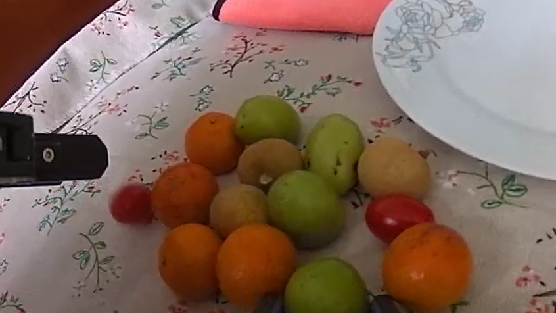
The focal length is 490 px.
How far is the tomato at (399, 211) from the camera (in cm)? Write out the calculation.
True span ≈ 2.2 cm
Endpoints: (369, 227), (421, 201)
Span in pixels = √((421 - 369)² + (227 - 201)²) = 58 px
Distance = focal length × true span / span in pixels = 490 × 2.2 / 58 = 18.6 cm
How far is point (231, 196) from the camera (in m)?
0.201
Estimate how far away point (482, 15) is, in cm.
27.4
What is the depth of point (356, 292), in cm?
14.0
